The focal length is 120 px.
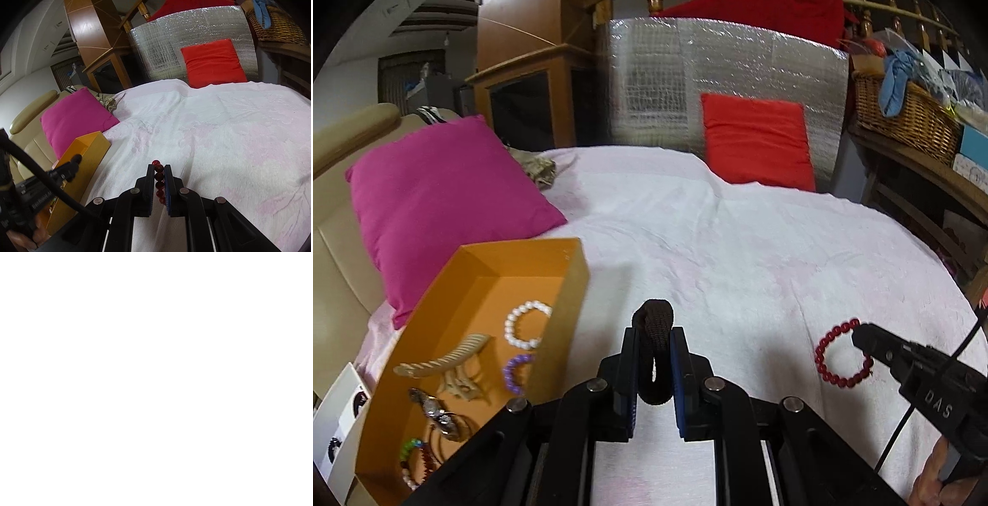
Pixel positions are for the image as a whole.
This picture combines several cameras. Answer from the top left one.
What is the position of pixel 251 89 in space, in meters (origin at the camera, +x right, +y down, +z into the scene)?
(0.407, -0.201, 0.370)

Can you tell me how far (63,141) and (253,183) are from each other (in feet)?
2.14

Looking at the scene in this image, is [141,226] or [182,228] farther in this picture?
[141,226]

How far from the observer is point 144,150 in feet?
1.02

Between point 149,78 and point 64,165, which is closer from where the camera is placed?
point 64,165

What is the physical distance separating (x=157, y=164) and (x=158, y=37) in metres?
1.01

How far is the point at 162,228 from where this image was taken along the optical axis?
137mm

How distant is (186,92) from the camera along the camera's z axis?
1.769 feet

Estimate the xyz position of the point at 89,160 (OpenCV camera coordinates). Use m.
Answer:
(-0.193, 0.068, 0.293)

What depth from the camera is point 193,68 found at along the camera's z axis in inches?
26.54

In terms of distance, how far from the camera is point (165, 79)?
38.50 inches

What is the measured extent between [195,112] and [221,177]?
24.7 cm

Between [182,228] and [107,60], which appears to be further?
[107,60]

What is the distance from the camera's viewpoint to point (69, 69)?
10.214 feet

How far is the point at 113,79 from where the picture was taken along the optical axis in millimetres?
892

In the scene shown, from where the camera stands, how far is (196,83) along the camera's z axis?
2.162 ft

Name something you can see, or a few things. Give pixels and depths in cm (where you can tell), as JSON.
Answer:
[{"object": "beige sofa", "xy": [29, 114]}, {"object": "red bead bracelet", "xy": [158, 177]}, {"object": "box", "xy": [91, 147], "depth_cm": 30.8}]

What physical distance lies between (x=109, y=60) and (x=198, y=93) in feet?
2.46
